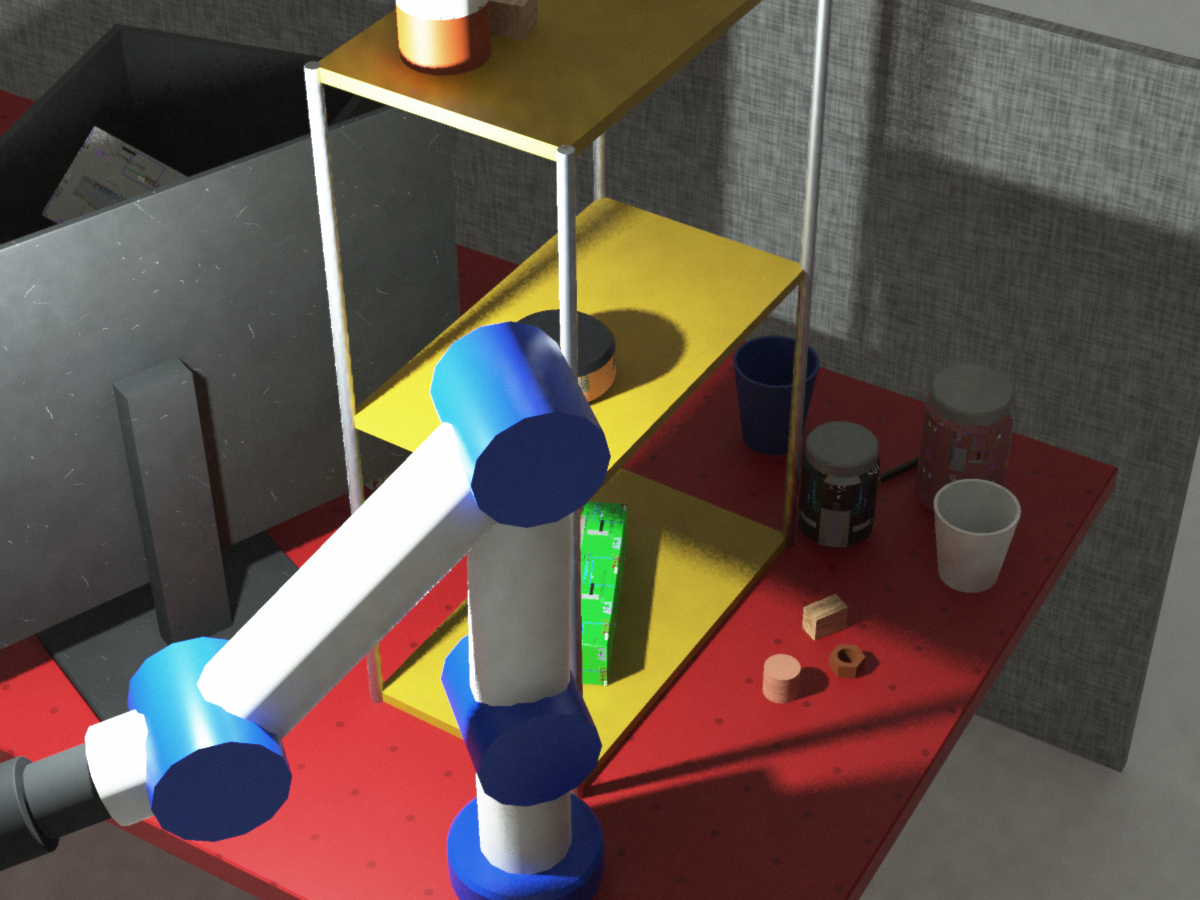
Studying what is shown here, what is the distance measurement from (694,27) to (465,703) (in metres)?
0.489

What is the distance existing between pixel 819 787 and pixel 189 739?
1.836ft

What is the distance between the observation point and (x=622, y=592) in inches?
72.70

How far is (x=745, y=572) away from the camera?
1865mm

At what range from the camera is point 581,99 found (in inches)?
53.35

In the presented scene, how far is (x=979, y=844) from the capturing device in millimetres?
2509

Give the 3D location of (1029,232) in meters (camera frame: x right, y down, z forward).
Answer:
(0.445, -0.226, 2.223)

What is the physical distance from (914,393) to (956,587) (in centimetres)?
59.8

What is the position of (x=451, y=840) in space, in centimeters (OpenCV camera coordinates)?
(-11.1, 29.2, 160.5)

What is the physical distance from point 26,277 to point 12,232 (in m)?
0.551

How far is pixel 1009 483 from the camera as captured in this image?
1.971 m

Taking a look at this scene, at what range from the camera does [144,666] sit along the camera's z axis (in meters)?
1.403

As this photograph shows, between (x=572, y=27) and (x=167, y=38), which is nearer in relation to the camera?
(x=572, y=27)

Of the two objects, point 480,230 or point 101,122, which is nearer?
point 101,122

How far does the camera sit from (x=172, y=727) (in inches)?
53.27

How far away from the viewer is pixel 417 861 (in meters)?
1.634

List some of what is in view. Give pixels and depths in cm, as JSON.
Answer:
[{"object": "box", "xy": [601, 584], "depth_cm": 178.8}, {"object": "cylinder", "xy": [781, 678], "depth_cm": 174.3}]

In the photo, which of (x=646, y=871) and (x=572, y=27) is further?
(x=646, y=871)
